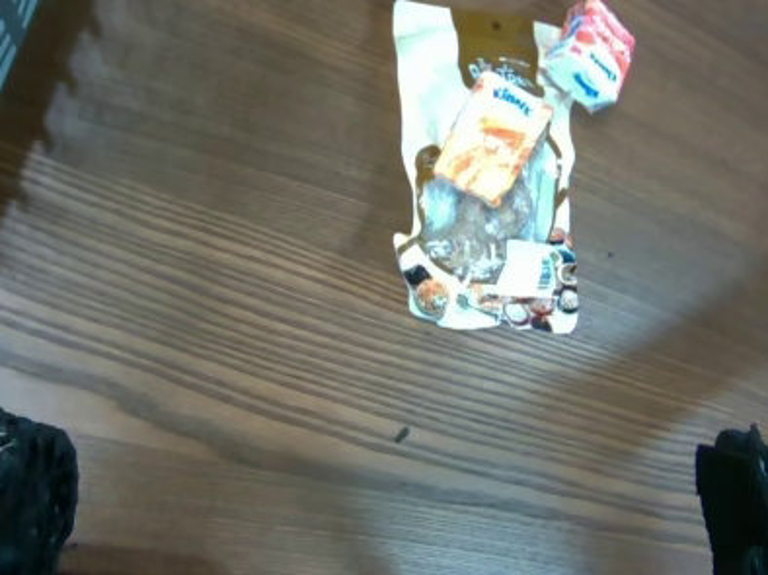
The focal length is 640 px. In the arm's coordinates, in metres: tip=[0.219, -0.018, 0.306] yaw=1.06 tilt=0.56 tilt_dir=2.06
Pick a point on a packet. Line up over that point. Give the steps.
Packet: pixel (488, 258)
Going straight down, the gripper lands at: (225, 297)
Error right in the picture ≈ 0.172 m
Error up in the picture ≈ 0.026 m
Picture right, in the arm's axes = (cos(yaw), sin(yaw)) = (cos(1.06), sin(1.06)) = (0.489, 0.872)
Picture up, in the arm's axes = (-sin(yaw), cos(yaw)) = (-0.872, 0.489)
Move = error right × picture right + error up × picture up = 0.172 × (0.489, 0.872) + 0.026 × (-0.872, 0.489) = (0.061, 0.163) m
New position = tip + move = (0.219, -0.018) + (0.061, 0.163) = (0.280, 0.145) m
Distance to move = √(0.061² + 0.163²) = 0.174 m
Lined up already (within 0.02 m)? 0.174 ≥ 0.02, so no
